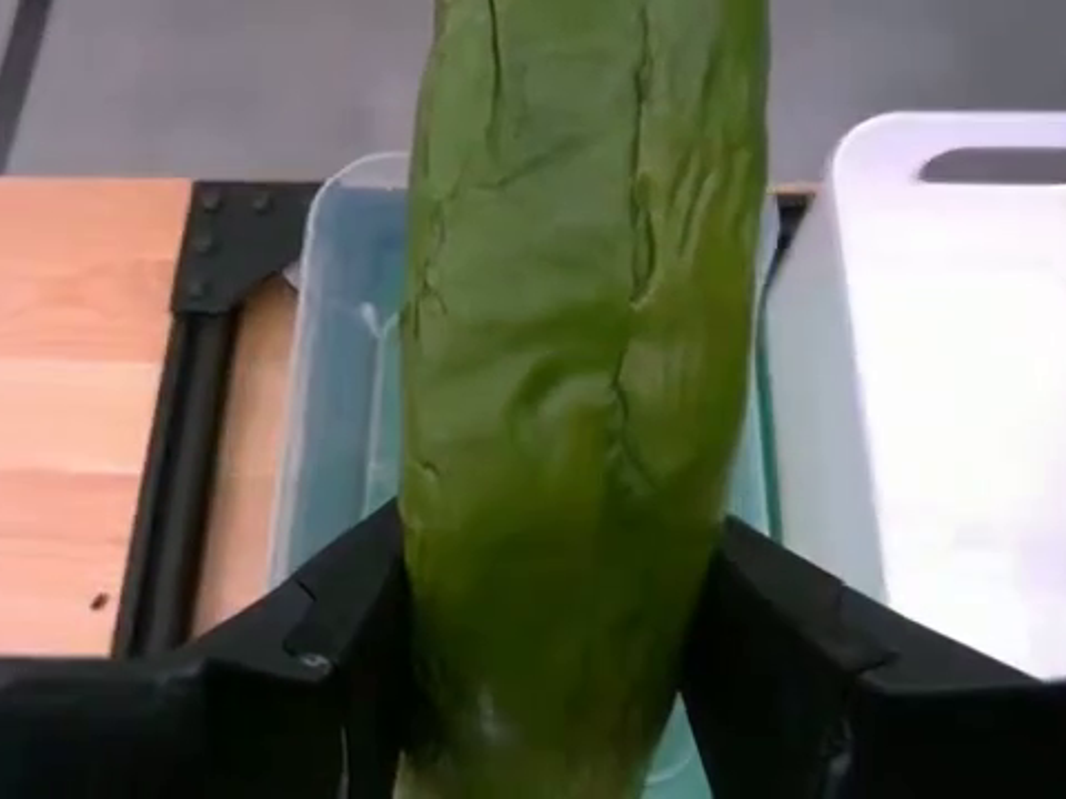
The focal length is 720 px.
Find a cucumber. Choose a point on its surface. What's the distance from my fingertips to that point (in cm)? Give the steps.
Where the fingertips would meet: at (530, 532), depth ≈ 11.0 cm
Cucumber: at (580, 356), depth ≈ 7.2 cm
Ahead = object depth - fingertip depth = 7.2 - 11.0 = -3.8 cm
Right of the fingertips ≈ 0.1 cm
Down from the fingertips ≈ -2.4 cm
Straight-line distance = √(ahead² + right² + down²) = √((-3.8)² + 0.1² + (-2.4)²) = 4.5 cm
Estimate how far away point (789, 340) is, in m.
0.220
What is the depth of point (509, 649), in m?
0.078
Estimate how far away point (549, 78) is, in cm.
7.1
